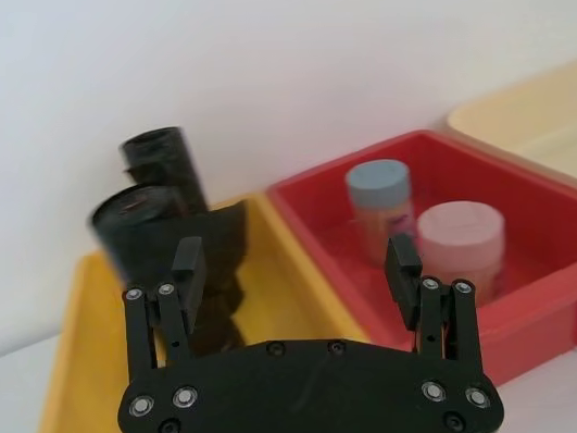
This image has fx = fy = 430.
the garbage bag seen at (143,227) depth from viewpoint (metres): 0.202
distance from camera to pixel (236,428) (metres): 0.097
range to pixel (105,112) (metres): 0.333
